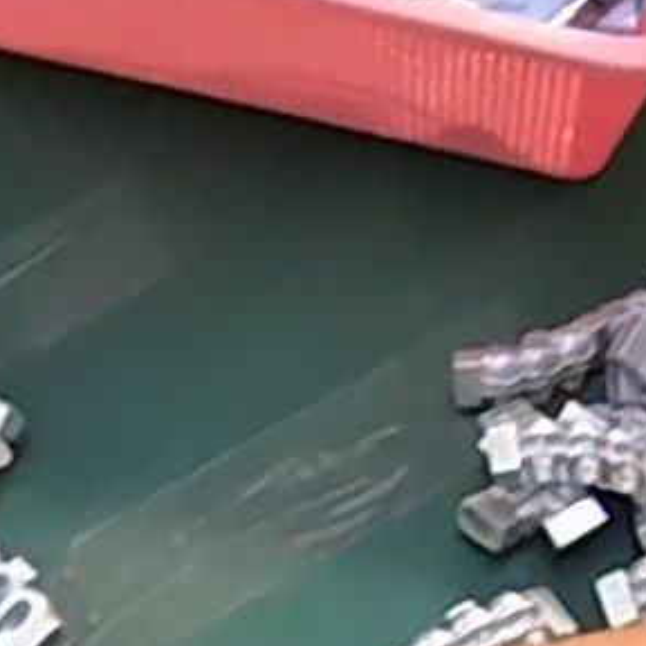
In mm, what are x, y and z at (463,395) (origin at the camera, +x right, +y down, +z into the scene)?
(39, 20, 400)

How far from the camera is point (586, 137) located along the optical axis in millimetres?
436

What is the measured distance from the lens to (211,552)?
14.69 inches

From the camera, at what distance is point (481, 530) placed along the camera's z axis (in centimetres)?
37.0

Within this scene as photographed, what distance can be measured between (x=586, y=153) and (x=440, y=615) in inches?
6.33

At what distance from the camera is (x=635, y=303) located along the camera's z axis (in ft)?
1.330

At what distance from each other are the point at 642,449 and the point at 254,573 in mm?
104

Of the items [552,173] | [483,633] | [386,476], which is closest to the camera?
[483,633]

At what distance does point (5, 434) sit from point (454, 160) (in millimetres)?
174

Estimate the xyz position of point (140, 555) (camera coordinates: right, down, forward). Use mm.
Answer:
(-46, 59, 374)

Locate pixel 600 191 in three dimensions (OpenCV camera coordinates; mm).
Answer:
(90, -42, 457)

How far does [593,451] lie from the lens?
360mm

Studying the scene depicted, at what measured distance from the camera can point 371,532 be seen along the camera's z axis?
1.243 ft

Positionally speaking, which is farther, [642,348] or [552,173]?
[552,173]

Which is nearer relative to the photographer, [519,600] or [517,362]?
[519,600]

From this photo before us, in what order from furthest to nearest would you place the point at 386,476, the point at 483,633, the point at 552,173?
1. the point at 552,173
2. the point at 386,476
3. the point at 483,633

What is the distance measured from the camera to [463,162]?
467 millimetres

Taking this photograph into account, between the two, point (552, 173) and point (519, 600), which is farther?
point (552, 173)

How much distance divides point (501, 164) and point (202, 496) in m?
0.148

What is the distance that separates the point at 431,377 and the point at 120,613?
11.0cm

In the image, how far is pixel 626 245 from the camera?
461 millimetres

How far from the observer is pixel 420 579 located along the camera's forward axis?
14.45 inches

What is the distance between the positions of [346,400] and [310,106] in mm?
114
